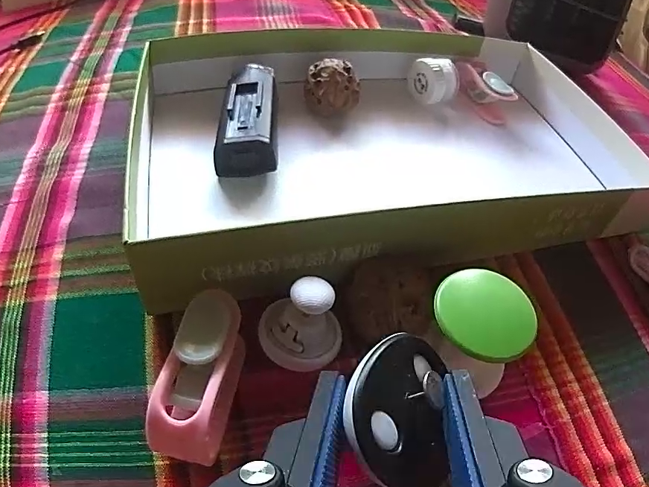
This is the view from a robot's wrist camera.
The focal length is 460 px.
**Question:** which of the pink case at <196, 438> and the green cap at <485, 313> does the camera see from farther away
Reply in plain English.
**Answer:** Comparing how far the pink case at <196, 438> and the green cap at <485, 313> are from the camera, the farther is the green cap.

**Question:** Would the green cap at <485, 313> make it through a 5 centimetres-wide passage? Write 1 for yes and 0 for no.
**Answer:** 1

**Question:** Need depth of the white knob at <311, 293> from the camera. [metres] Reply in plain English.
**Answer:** Looking through the camera, the white knob at <311, 293> is about 0.125 metres away.

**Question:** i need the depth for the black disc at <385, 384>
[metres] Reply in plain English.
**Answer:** The distance from the camera to the black disc at <385, 384> is 0.108 metres.

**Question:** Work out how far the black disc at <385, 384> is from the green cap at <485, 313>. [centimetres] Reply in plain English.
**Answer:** The 3D distance between the black disc at <385, 384> and the green cap at <485, 313> comes to 4.3 centimetres.

